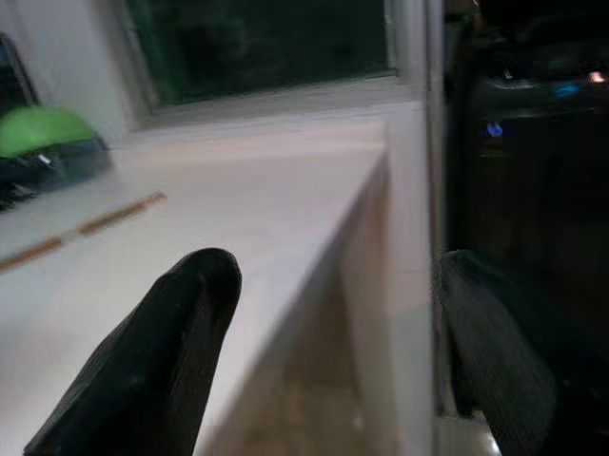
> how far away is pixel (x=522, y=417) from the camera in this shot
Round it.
Roughly 7 cm.
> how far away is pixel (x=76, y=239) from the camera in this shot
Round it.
Roughly 43 cm.
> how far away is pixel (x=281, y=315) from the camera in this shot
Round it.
Roughly 26 cm.
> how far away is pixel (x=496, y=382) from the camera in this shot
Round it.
Roughly 7 cm.
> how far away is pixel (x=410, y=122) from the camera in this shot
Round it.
Roughly 55 cm.
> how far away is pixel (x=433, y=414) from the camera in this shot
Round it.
Roughly 81 cm.
